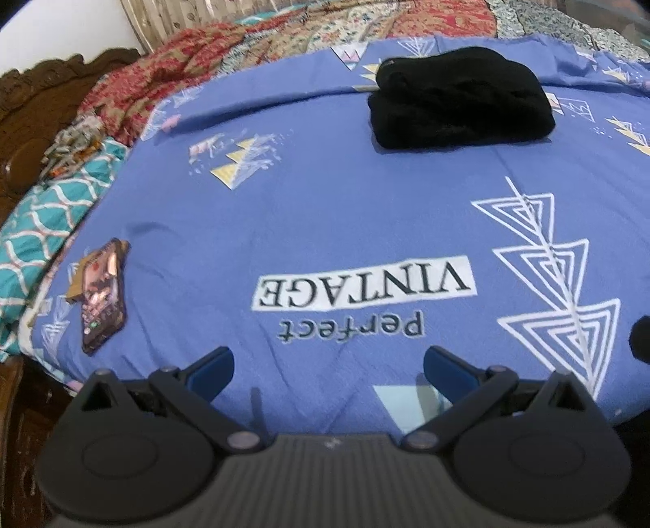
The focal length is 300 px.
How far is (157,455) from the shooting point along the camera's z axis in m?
0.047

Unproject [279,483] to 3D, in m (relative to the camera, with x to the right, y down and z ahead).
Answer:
(-0.010, 0.038, 0.046)

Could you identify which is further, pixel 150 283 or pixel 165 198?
pixel 165 198

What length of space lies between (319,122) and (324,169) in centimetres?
13.4

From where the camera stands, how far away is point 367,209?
0.848ft

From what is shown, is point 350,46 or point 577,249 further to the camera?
point 350,46

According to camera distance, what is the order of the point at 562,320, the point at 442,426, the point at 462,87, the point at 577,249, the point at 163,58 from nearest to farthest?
1. the point at 442,426
2. the point at 562,320
3. the point at 577,249
4. the point at 462,87
5. the point at 163,58

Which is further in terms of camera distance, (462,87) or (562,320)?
(462,87)

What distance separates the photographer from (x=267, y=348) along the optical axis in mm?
195

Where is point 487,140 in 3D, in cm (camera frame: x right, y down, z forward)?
(17.2, -15.5, 27.9)

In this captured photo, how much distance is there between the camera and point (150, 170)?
0.478 m

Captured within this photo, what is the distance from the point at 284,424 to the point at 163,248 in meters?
0.235

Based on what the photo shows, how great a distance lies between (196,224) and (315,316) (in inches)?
7.59

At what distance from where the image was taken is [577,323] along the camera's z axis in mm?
147

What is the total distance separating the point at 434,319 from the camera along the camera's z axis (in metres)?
0.179

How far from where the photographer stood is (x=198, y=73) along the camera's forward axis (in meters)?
0.645

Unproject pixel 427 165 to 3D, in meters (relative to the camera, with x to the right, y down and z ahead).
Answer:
(0.096, -0.114, 0.279)

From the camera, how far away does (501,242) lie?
0.201 meters

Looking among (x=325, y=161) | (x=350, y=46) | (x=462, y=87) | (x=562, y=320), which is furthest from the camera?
(x=350, y=46)

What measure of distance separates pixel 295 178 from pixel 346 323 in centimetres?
19.0

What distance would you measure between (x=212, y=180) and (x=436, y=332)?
330mm

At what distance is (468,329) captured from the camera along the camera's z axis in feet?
0.554

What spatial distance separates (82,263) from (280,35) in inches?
26.13
